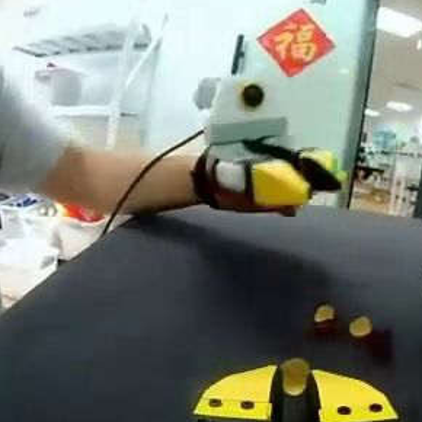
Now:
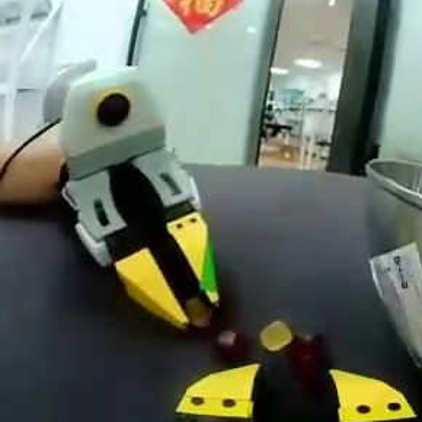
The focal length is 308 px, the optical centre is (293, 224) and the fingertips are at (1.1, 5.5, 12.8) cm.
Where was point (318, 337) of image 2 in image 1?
[387, 331]
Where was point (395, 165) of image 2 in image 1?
out of view
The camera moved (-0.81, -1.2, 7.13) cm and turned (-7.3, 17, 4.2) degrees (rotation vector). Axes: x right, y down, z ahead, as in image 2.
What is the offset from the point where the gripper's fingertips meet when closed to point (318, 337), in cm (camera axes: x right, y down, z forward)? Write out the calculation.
Same point in image 1: (387, 331)
Lens distortion: large, but it mostly cancels out here
With the camera's turn undone = (387, 331) rotated by (7.3, -17, -4.2) degrees = (297, 281)
Parallax in y = 281 - 337 = -56 px
Pixels from centre = 281 - 224 = 57 px
Depth = (focal length * move down - pixels from centre * move ahead) / parallax = (308 * (-1.2) - 57 * 7.13) / (-56) = (-369.6 - 406.41) / (-56) = -776.01 / (-56) = 13.9 cm
Right of the camera: about 1.2 cm
Down from the camera: about 5.4 cm
From the fingertips = (right, down, depth) - fingertips = (1.2, 5.4, 13.9) - (1.1, 5.5, 12.8) = (0.1, -0.1, 1.1) cm
Would the fingertips close on that exact spot? maybe
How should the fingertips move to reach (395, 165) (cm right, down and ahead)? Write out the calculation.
Same point in image 1: out of view, so can't triangulate
Estimated depth: about 15.4 cm
Right of the camera: about 5.4 cm
Down from the camera: about -3.1 cm
From the fingertips = (right, down, depth) - fingertips = (5.4, -3.1, 15.4) - (1.1, 5.5, 12.8) = (4.3, -8.6, 2.6) cm
Would the fingertips close on that exact spot? no
